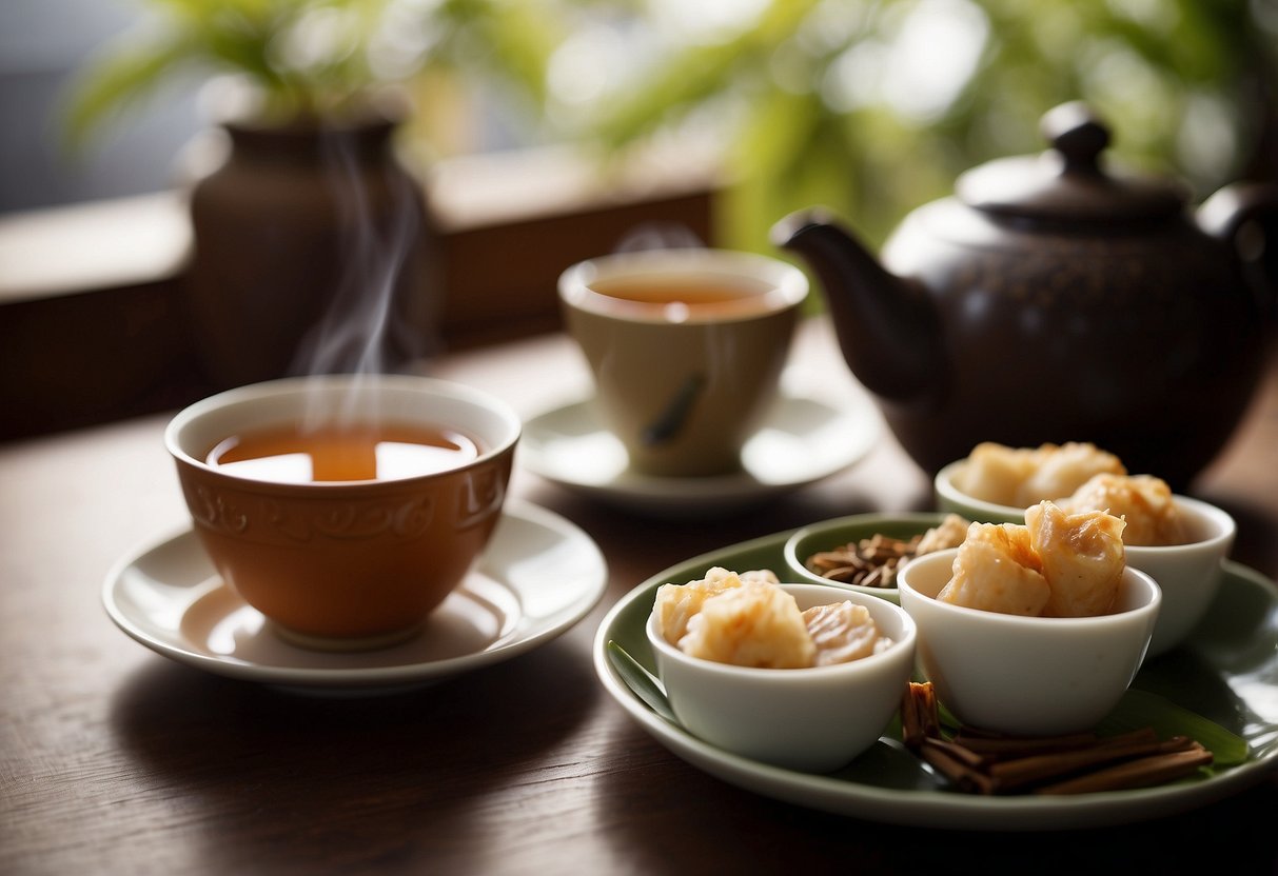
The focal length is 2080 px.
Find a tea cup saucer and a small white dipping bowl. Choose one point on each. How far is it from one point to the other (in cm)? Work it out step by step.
Tea cup saucer: pixel (448, 646), depth ≈ 58.5 cm
Small white dipping bowl: pixel (1161, 562), depth ≈ 55.0 cm
Offset in the image plane ≈ 19.4 cm
Depth offset = 58.5 - 55.0 = 3.5 cm
Straight-line distance = √(offset in the image plane² + depth offset²) = √(19.4² + 3.5²) = 19.7 cm
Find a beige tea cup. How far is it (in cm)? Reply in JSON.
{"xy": [684, 349], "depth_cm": 70.5}
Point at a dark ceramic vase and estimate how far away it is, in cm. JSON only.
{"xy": [310, 253], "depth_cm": 88.0}
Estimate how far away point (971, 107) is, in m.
1.20
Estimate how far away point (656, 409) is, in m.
0.72
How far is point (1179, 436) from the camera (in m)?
0.68
